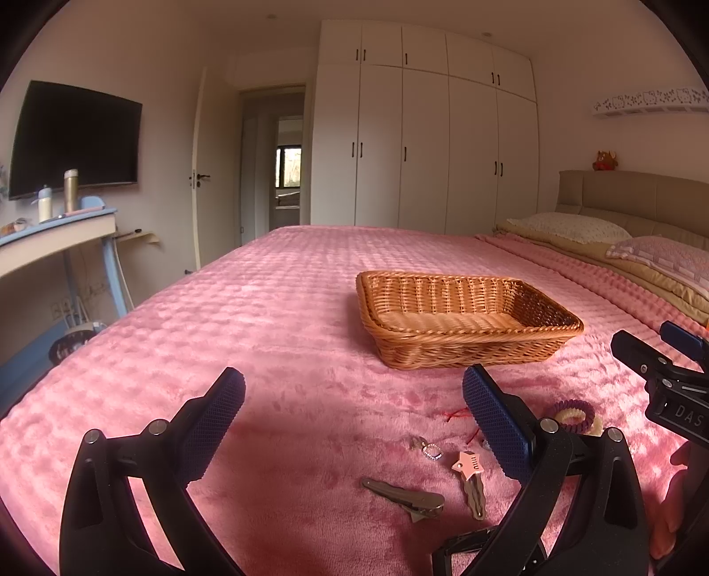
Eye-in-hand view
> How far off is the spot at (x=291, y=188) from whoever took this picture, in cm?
Measured from the camera, the spot at (x=291, y=188) is 431.3 cm away.
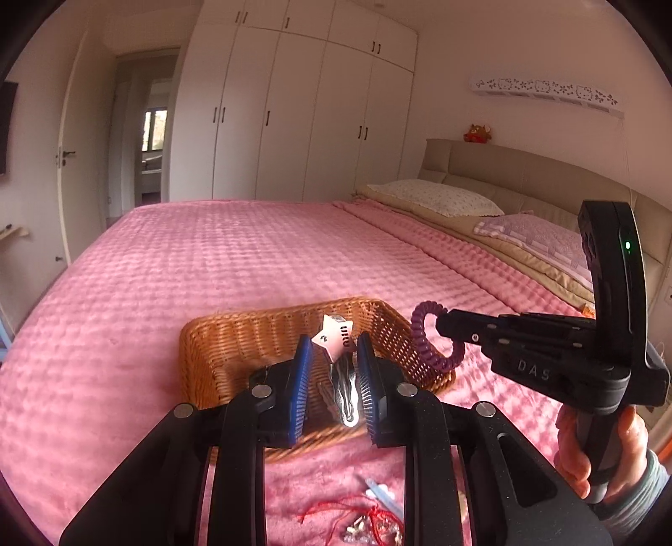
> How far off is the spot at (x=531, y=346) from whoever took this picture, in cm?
Measured from the camera, the spot at (x=531, y=346) is 11.2 cm away.
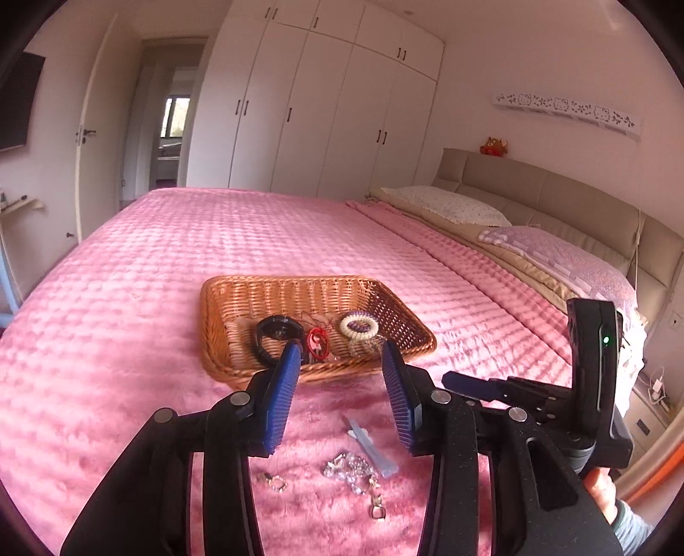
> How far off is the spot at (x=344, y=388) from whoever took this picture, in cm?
Measured from the camera, the spot at (x=344, y=388) is 30.3 cm away.
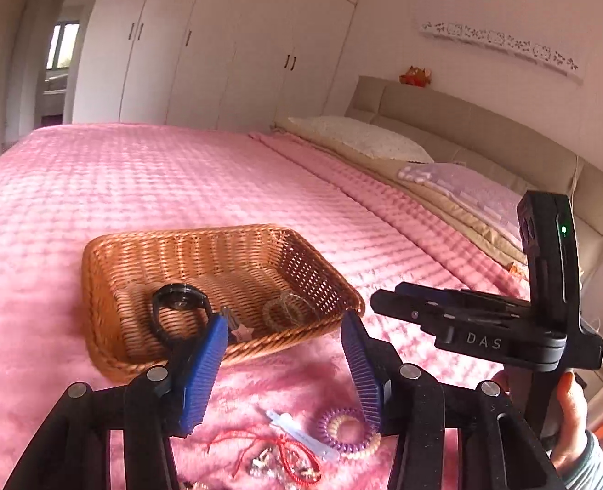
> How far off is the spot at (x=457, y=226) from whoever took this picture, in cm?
Measured from the camera, the spot at (x=457, y=226) is 83.2 cm away.
